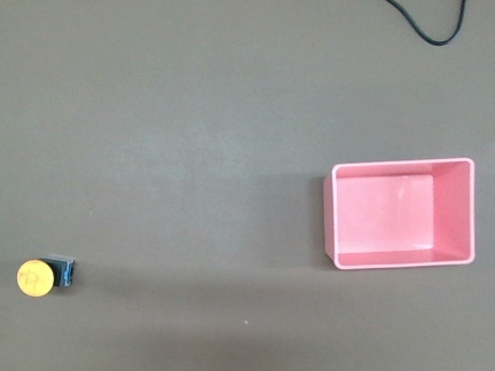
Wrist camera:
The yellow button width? 0.037 m
